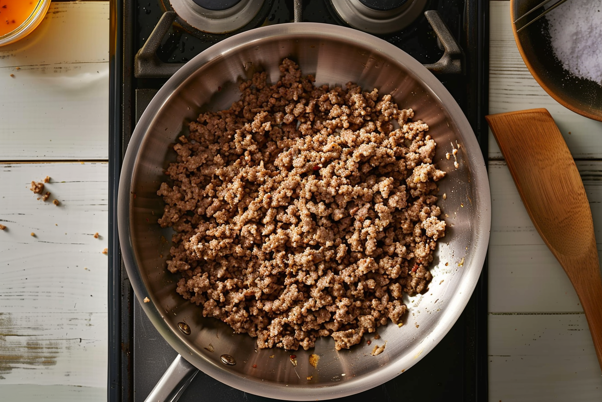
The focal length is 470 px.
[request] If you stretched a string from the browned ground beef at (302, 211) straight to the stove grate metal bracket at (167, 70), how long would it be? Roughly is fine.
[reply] 16 centimetres
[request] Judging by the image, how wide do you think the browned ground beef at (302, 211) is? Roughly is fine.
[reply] 23 centimetres
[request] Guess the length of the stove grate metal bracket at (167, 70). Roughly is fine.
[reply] 26 centimetres
